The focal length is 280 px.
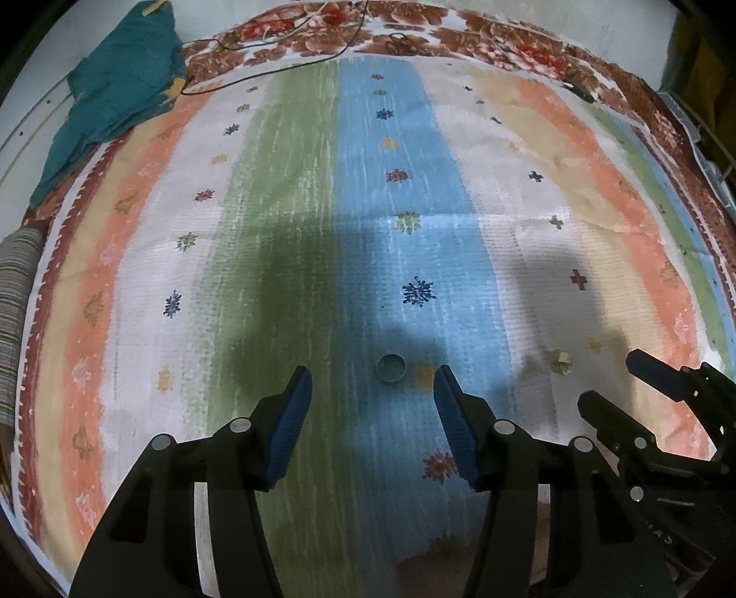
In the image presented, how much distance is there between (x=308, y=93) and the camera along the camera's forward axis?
304 millimetres

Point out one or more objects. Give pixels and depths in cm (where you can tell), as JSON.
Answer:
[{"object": "teal cloth", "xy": [120, 83]}, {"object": "black cable", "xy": [275, 69]}, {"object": "dark metal ring", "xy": [390, 368]}, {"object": "striped roll", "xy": [14, 294]}, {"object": "striped cloth", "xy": [294, 193], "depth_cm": 22.9}]

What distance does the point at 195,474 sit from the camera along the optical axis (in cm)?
6.2

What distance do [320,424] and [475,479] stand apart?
0.113 metres

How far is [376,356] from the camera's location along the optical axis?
17.8 centimetres

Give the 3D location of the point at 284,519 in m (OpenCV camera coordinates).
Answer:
(-0.054, 0.131, 0.129)

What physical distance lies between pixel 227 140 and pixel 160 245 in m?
0.155

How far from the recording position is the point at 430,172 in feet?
0.787

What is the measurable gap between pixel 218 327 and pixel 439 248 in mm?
172

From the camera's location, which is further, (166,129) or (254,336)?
(166,129)

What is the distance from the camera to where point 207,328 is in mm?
177

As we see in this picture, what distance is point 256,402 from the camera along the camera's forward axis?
0.160 m

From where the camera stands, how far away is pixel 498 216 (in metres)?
0.220

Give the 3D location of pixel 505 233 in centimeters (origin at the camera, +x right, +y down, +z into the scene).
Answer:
(11.1, -5.8, 21.3)

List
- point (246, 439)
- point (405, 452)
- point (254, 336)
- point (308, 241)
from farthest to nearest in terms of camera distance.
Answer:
point (308, 241)
point (254, 336)
point (405, 452)
point (246, 439)

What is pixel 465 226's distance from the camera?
0.216 metres

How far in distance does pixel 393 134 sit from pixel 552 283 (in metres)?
0.218
